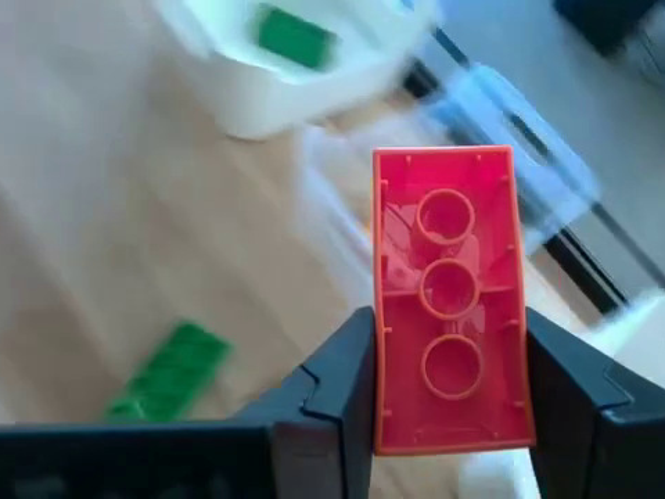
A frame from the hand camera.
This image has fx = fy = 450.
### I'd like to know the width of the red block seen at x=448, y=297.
3.1 centimetres

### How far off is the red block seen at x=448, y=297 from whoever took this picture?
9.5 centimetres

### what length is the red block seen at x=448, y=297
6.4 centimetres

